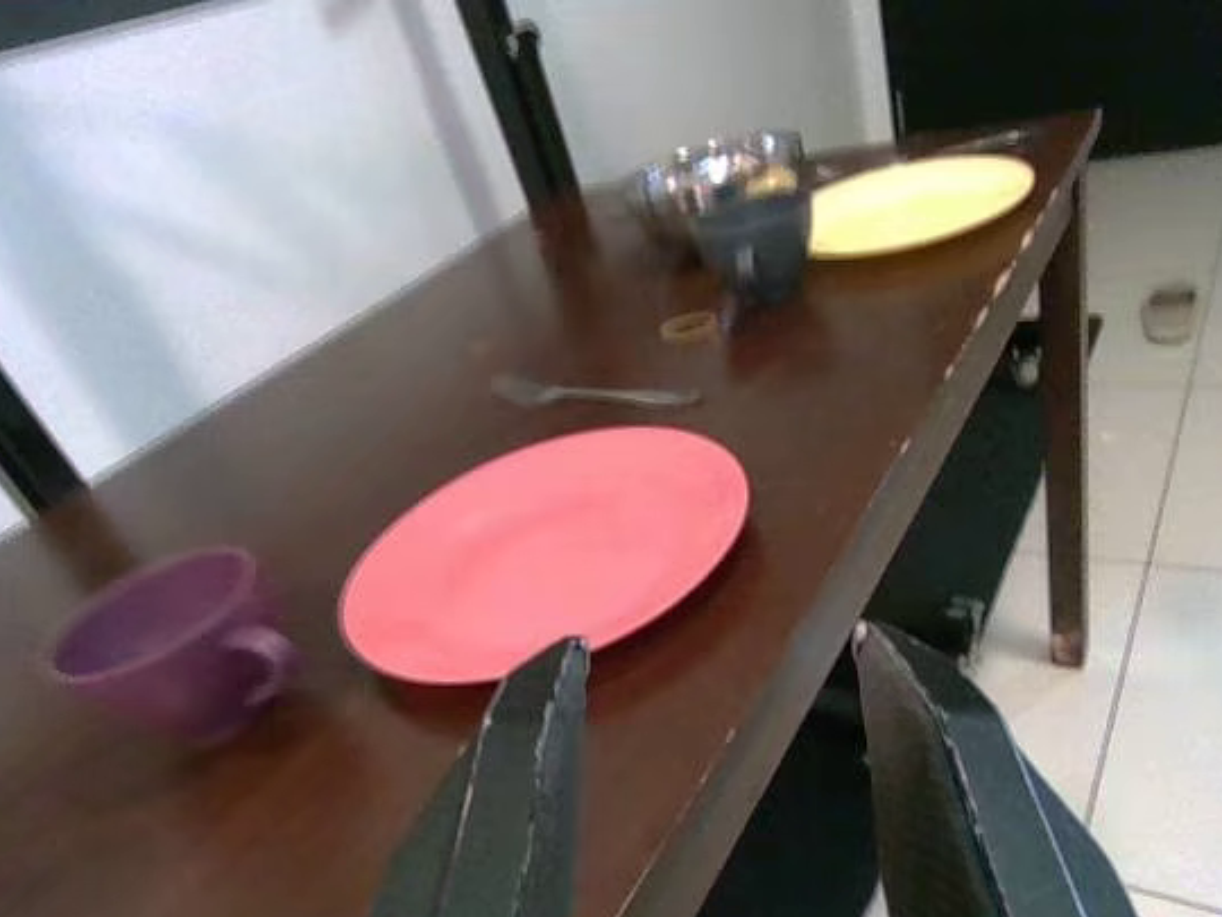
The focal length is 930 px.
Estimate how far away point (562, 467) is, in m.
0.522
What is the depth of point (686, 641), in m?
0.371
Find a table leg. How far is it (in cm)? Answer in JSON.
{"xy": [1060, 293], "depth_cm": 90.5}
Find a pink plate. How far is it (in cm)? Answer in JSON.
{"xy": [578, 533], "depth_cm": 47.1}
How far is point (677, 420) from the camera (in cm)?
54.7
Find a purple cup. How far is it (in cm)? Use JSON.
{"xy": [175, 646], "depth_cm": 36.3}
